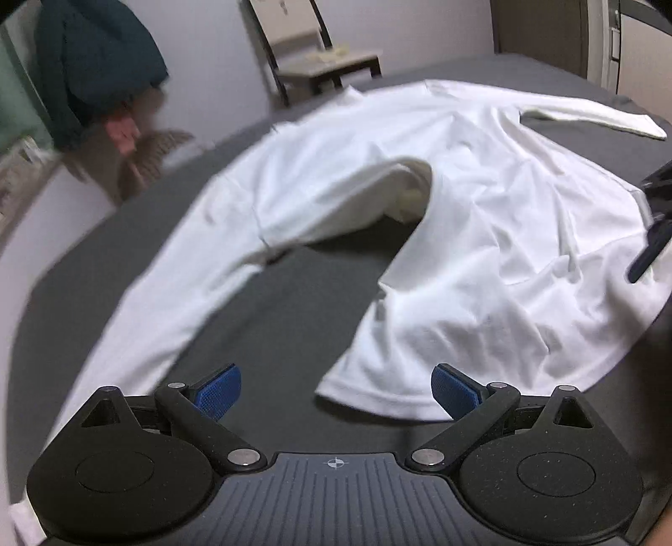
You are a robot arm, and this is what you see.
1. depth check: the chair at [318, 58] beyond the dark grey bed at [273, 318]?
Yes.
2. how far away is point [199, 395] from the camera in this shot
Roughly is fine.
99 millimetres.
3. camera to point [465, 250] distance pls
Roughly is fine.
193 millimetres.
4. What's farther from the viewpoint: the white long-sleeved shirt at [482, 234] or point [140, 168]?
Point [140, 168].
